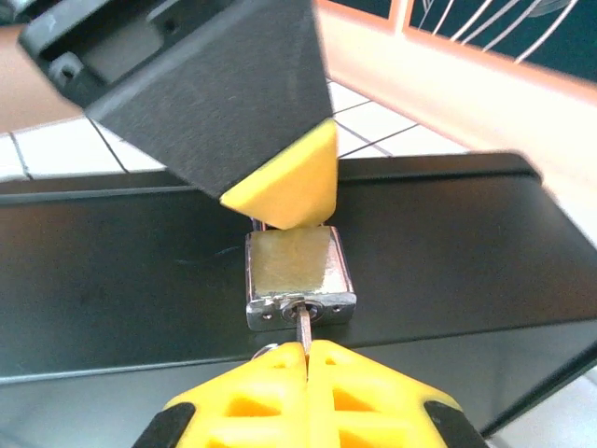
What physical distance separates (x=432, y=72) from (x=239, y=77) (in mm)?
553

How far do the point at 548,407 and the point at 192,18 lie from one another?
320 mm

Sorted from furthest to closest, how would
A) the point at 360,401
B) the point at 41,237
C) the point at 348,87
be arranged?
the point at 348,87
the point at 41,237
the point at 360,401

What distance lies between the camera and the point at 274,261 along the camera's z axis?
0.107 m

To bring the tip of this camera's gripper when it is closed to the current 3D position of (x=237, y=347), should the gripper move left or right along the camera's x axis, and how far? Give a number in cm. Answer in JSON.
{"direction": "left", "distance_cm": 1.9}

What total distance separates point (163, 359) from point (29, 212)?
0.283 feet

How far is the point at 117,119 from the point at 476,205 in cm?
13.2

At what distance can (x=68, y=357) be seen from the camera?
0.337 ft

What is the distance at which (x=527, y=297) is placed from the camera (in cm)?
12.1

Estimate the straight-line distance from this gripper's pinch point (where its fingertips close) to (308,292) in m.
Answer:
0.018

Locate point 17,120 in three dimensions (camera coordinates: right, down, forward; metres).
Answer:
(-0.420, -0.160, 0.545)

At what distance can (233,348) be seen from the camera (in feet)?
0.345

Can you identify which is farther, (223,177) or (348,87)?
(348,87)

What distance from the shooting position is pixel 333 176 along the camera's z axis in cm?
10.3

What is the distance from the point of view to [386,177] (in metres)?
0.156

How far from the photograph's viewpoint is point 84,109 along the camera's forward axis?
0.084m

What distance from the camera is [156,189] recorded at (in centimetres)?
15.0

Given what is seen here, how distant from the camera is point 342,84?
2.207 feet

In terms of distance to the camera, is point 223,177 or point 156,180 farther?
point 156,180

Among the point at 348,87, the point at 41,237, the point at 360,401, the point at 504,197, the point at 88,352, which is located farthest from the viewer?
the point at 348,87

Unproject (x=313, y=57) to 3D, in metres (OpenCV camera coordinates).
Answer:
(0.004, -0.039, 0.085)

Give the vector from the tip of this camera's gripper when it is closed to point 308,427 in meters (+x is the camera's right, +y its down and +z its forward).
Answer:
(0.000, -0.003, -0.036)

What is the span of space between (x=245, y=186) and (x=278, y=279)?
0.028 meters

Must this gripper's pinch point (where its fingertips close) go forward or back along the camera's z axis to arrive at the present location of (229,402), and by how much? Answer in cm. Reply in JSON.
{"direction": "back", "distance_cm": 2.4}

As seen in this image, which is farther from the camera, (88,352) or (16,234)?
(16,234)

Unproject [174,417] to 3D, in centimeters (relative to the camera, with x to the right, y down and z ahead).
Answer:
(-2.0, 3.1, 6.1)

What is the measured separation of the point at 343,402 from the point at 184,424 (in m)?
0.030
